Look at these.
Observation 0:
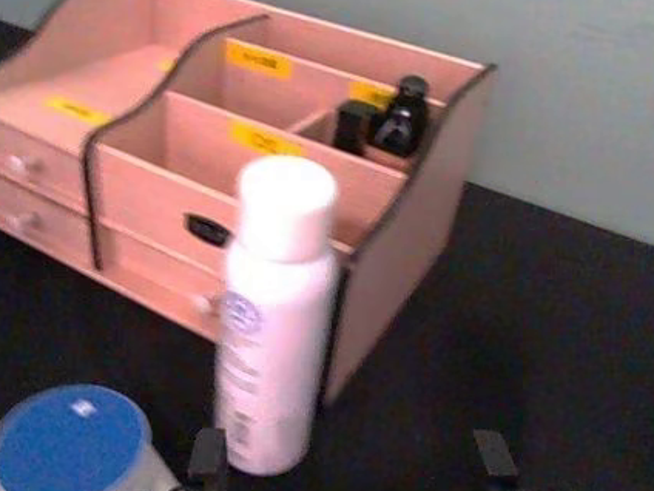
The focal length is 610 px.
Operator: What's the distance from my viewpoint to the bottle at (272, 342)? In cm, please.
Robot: 23.0
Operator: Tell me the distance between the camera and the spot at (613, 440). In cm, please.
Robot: 32.6
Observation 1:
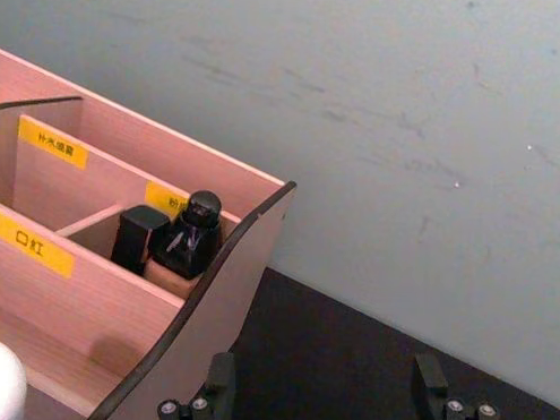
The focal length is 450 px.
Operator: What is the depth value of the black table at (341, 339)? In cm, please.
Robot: 39.1
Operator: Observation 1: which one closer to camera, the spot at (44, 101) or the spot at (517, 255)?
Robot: spot at (44, 101)
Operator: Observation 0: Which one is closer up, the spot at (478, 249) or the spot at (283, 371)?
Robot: spot at (283, 371)
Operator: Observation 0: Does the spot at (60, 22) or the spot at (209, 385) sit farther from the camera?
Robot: spot at (60, 22)
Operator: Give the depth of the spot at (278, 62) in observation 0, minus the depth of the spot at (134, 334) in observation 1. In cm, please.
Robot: 16.7
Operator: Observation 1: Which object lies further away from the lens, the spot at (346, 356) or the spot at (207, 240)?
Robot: spot at (346, 356)
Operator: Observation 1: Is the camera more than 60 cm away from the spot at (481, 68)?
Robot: No
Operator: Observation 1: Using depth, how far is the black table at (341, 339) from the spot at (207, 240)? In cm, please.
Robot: 21.6
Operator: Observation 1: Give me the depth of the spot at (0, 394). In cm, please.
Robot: 9.9
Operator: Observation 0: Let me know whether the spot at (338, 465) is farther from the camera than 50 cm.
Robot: No
